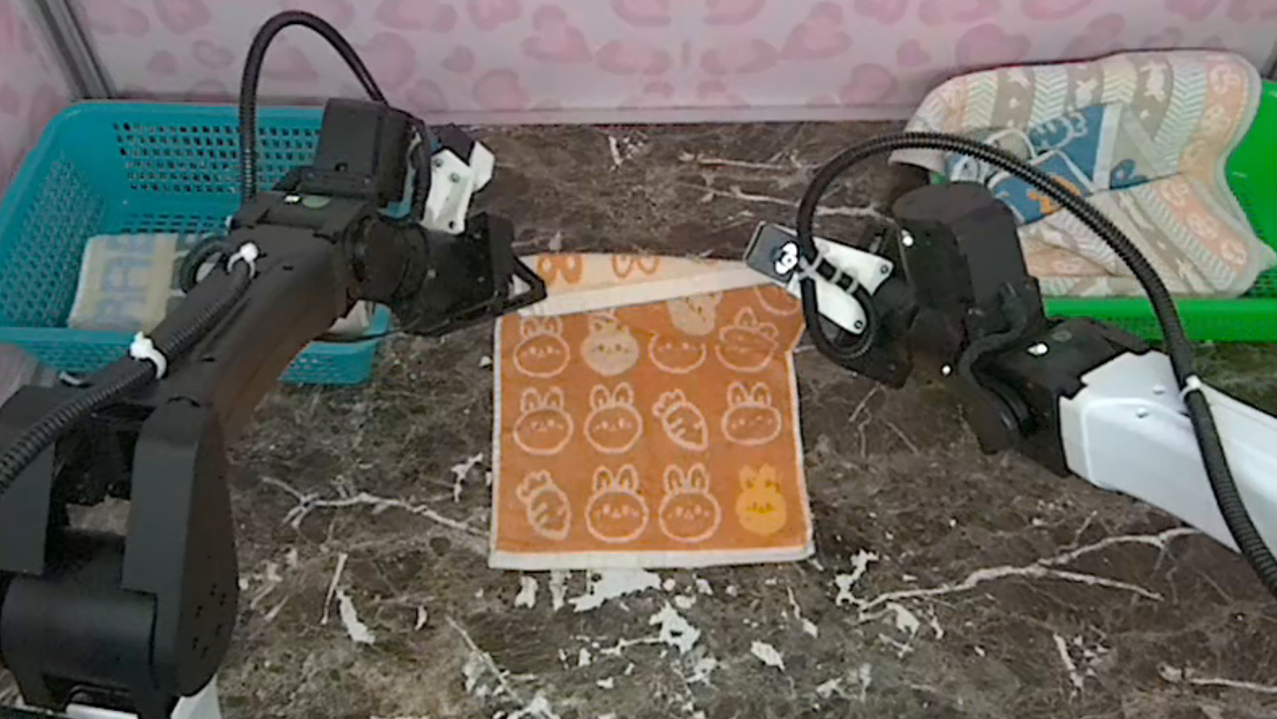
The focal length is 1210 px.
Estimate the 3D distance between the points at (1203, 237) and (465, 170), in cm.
67.8
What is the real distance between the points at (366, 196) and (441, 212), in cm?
11.1
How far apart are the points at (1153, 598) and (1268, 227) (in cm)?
39.6
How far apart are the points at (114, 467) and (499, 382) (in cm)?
51.0
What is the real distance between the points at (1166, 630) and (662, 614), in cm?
37.1
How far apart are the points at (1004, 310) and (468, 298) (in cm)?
35.7
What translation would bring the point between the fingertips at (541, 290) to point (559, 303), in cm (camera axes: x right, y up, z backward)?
1.4, -1.0, 0.6
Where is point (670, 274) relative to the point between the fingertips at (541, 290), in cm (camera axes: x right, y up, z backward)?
9.9, 1.3, 1.5
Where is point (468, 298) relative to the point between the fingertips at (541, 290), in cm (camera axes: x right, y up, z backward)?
-4.4, 0.0, 9.5
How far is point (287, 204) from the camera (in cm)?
70.9
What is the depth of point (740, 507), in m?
0.95
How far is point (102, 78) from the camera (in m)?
1.21
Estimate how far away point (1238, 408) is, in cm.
57.6
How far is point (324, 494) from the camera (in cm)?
97.0
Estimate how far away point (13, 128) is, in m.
1.11
